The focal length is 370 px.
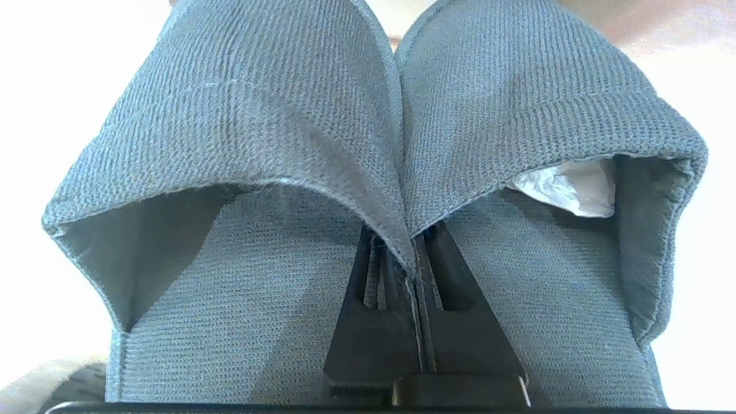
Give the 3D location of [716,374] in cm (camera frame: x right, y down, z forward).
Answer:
(44.4, 21.2, 47.1)

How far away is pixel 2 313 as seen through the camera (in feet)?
1.71

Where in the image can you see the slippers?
(258, 143)

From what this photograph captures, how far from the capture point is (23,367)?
0.53 m

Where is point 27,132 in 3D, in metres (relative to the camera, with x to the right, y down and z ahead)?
(-0.465, -0.103, 0.496)

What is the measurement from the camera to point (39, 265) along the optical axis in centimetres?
51.2

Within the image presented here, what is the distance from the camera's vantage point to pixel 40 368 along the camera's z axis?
52.3 centimetres

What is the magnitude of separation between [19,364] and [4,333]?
4.9 centimetres

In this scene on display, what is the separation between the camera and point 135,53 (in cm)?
47.7

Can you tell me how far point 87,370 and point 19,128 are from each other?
336 millimetres

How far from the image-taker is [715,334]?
1.538 ft

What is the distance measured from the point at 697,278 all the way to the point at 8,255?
0.92 meters

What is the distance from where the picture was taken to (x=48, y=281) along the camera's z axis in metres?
0.51

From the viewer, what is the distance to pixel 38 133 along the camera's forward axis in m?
0.49

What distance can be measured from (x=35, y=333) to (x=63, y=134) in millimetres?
286
